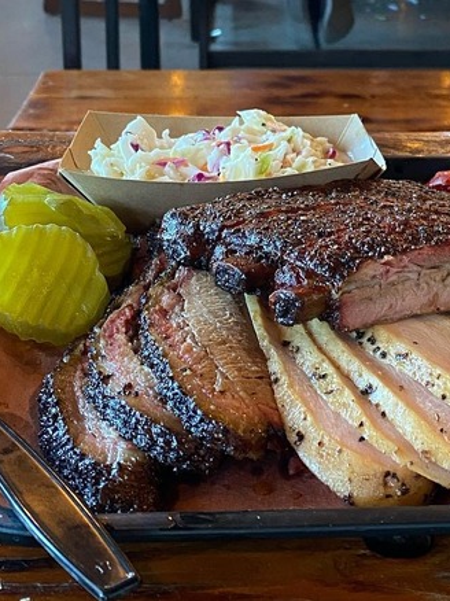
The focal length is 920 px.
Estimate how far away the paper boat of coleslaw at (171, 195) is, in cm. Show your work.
Opposite edges: (58, 166), (383, 170)
Physical size ≈ 15.2 cm
Apparent size = sqrt((383 - 58)^2 + (170 - 166)^2) = 325 px
Depth = focal length * physical size / apparent size = 920 * 15.2 / 325 = 43.0 cm
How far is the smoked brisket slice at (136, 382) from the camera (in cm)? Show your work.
Opposite edges: (140, 280), (193, 474)
Physical size ≈ 6.5 cm
Apparent size = sqrt((193 - 140)^2 + (474 - 280)^2) = 201 px
Depth = focal length * physical size / apparent size = 920 * 6.5 / 201 = 29.8 cm
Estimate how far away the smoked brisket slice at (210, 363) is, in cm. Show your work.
Opposite edges: (166, 278), (256, 459)
Physical size ≈ 6.6 cm
Apparent size = sqrt((256 - 166)^2 + (459 - 278)^2) = 202 px
Depth = focal length * physical size / apparent size = 920 * 6.6 / 202 = 30.1 cm
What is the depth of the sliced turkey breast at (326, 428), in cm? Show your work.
Opposite edges: (245, 301), (428, 496)
Physical size ≈ 8.1 cm
Apparent size = sqrt((428 - 245)^2 + (496 - 301)^2) = 267 px
Depth = focal length * physical size / apparent size = 920 * 8.1 / 267 = 27.9 cm
